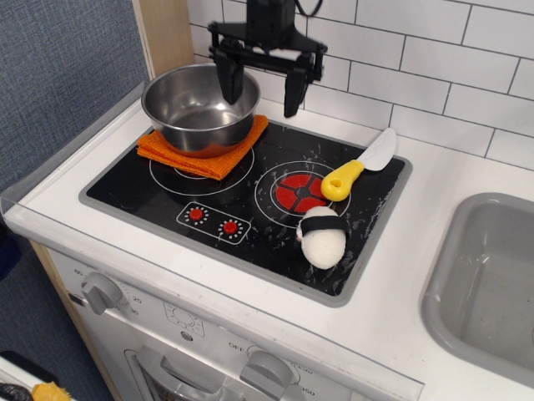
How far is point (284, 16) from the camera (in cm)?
40.4
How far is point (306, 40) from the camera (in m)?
0.418
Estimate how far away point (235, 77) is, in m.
0.453
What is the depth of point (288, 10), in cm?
41.0
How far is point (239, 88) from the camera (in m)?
0.468
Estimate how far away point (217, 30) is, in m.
0.426
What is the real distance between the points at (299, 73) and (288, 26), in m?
0.042
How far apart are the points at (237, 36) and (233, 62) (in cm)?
2.3
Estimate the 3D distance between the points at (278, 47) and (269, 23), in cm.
2.0
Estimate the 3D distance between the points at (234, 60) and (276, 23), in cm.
5.4
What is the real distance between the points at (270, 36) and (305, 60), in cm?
3.5
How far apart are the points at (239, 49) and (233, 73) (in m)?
0.021
